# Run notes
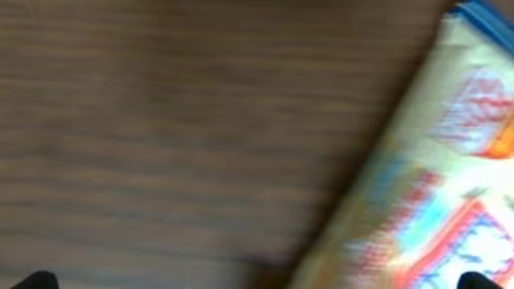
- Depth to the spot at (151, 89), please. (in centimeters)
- ~23.5 centimetres
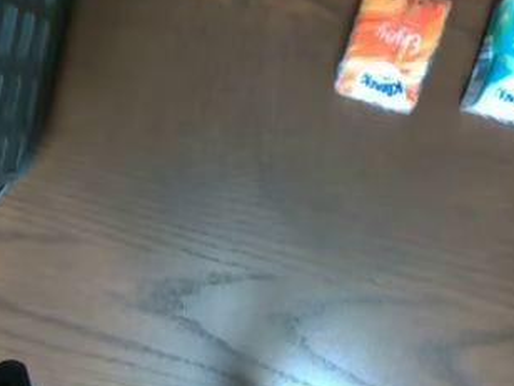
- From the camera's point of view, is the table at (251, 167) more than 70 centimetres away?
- nope
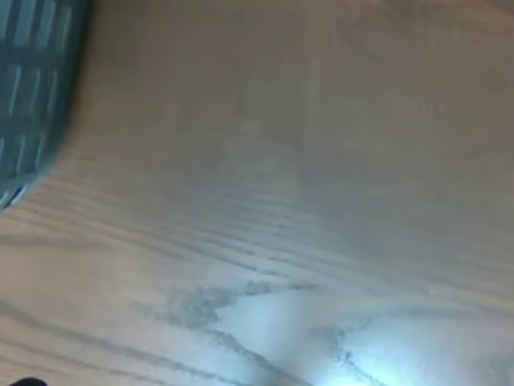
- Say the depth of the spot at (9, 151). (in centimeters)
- ~32.6 centimetres
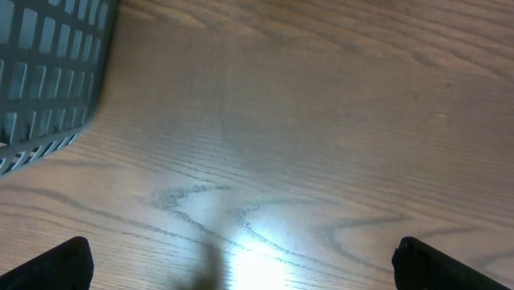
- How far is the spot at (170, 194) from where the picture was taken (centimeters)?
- ~39.2 centimetres
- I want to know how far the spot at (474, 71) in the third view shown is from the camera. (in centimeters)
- ~35.6 centimetres
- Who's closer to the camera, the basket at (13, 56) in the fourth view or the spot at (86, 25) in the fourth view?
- the basket at (13, 56) in the fourth view
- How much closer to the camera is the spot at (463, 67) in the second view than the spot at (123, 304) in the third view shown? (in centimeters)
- 5.8 centimetres
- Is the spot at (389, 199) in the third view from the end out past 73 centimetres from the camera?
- nope
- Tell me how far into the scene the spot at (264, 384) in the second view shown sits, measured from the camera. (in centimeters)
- ~39.5 centimetres
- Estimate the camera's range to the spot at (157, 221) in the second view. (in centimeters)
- ~39.0 centimetres
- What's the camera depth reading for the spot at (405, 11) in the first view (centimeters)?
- ~24.7 centimetres
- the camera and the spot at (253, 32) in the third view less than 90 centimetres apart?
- yep
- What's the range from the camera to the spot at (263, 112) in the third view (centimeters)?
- ~38.2 centimetres
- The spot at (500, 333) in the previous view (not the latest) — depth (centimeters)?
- ~37.1 centimetres
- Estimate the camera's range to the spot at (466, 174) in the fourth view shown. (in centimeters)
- ~39.1 centimetres
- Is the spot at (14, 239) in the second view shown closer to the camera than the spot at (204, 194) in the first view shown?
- nope
